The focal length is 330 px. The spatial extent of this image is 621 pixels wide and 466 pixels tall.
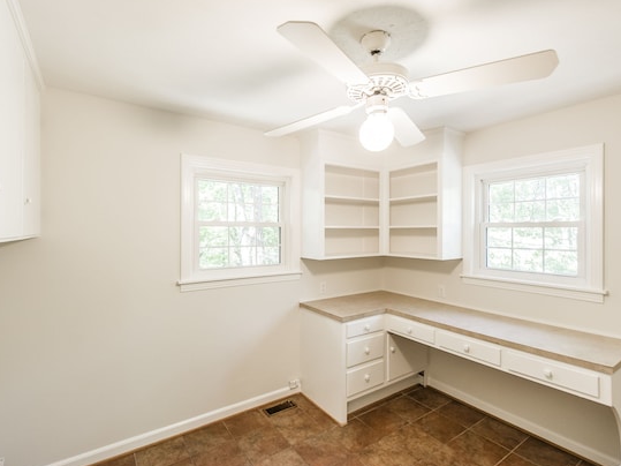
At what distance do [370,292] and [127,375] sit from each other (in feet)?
7.61

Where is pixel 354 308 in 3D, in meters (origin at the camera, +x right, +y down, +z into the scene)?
(0.39, 0.66, 2.88)

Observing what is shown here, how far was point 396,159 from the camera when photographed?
3.25 metres

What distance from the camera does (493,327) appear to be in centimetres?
236

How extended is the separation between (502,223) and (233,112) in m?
2.40

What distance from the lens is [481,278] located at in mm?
2823

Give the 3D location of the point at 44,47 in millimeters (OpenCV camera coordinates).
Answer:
(-1319, -919, 1655)

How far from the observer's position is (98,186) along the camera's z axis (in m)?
2.26

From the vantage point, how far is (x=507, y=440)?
7.92ft

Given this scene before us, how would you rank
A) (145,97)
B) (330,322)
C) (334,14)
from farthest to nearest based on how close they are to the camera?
1. (330,322)
2. (145,97)
3. (334,14)

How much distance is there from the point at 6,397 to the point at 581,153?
4.01m

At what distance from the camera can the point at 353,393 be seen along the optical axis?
8.74 feet

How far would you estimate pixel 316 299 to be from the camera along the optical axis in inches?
128

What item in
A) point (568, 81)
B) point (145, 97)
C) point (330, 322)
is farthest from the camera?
point (330, 322)

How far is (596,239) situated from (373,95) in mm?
1915

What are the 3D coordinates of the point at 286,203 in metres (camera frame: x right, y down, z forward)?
(-0.23, -0.28, 3.14)

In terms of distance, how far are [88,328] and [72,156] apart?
1.14 m

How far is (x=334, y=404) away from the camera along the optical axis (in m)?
2.70

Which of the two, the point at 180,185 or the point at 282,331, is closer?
the point at 180,185

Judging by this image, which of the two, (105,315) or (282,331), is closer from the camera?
(105,315)

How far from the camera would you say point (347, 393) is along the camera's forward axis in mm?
2629

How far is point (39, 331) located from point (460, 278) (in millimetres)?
3188

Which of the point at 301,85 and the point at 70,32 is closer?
the point at 70,32
